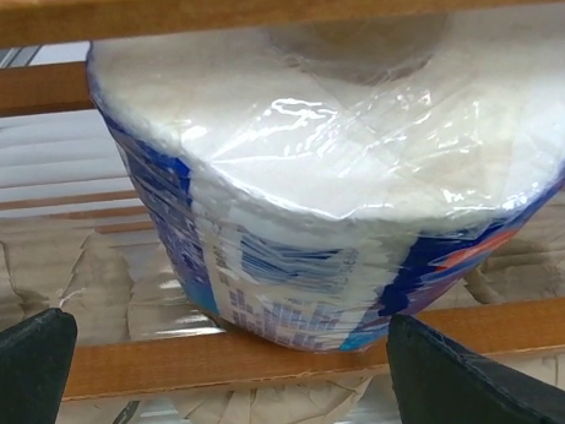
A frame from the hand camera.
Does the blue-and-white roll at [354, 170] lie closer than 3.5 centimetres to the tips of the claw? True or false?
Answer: False
